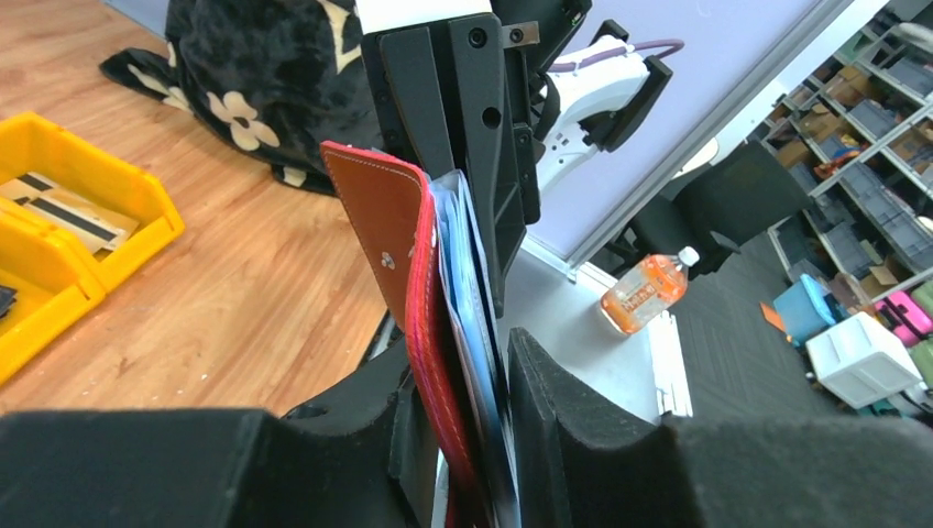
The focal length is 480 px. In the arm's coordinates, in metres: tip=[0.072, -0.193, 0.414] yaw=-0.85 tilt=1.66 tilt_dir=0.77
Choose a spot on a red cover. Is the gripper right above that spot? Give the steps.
Red cover: at (380, 184)
Going straight down, the gripper lands: below the image
Gap right in the image ≈ -0.043 m
Gap up in the image ≈ 0.015 m
Image right, in the arm's axes = (cos(yaw), sin(yaw)) = (cos(-0.85), sin(-0.85)) = (0.660, -0.751)
Image up, in the arm's axes = (-sin(yaw), cos(yaw)) = (0.751, 0.660)
Move = gap right × image right + gap up × image up = -0.043 × (0.660, -0.751) + 0.015 × (0.751, 0.660) = (-0.017, 0.042) m
Target = tip + move = (0.072, -0.193) + (-0.017, 0.042) = (0.055, -0.151) m
Distance to move = √((-0.017)² + 0.042²) = 0.045 m
Lined up (within 0.02 m)? 0.045 ≥ 0.02, so no
